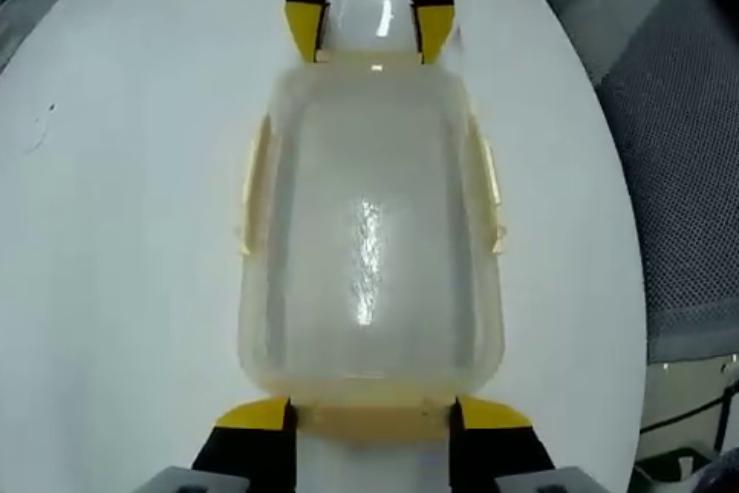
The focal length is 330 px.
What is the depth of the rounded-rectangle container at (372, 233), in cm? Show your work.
Real span ≈ 14.3 cm
Edge pixels: (242, 234), (501, 234)
Apparent span = 501 - 242 = 259 px
Depth = focal length × real span / apparent span = 330 × 14.3 / 259 = 18.2 cm
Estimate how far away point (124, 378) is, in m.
0.143
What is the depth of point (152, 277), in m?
0.162
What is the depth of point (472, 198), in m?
0.177
